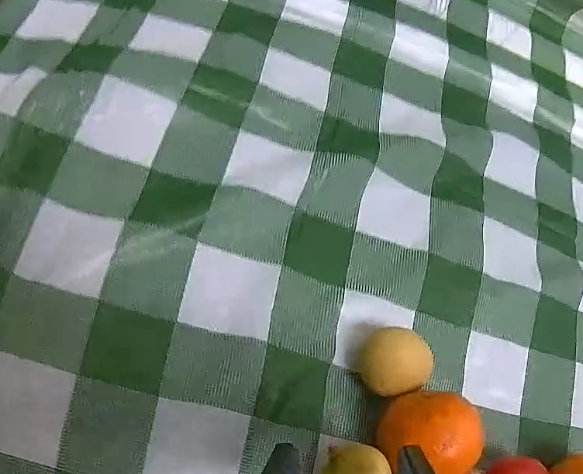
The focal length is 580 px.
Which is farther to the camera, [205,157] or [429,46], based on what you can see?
[429,46]

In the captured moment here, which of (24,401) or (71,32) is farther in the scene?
(71,32)

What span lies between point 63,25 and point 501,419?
0.880 ft

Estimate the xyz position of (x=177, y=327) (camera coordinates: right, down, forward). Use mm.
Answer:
(-40, 31, 198)

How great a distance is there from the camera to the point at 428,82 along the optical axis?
29.8 cm

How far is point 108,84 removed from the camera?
0.228 metres

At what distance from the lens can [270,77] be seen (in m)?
0.263

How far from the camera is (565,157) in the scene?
1.013 ft

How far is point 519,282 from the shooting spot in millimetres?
255

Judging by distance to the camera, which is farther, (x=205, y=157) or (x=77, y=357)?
(x=205, y=157)

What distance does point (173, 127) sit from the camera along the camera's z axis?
23.1 cm

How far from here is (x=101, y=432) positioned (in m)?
0.173

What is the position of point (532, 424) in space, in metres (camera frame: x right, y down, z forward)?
(0.106, 0.081, 0.229)

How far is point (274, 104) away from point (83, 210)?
0.098m

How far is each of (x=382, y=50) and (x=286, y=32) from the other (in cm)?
5.4

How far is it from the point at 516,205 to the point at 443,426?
0.457ft

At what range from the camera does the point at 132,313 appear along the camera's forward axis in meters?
0.195

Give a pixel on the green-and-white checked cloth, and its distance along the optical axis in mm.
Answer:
[243,166], 235 mm
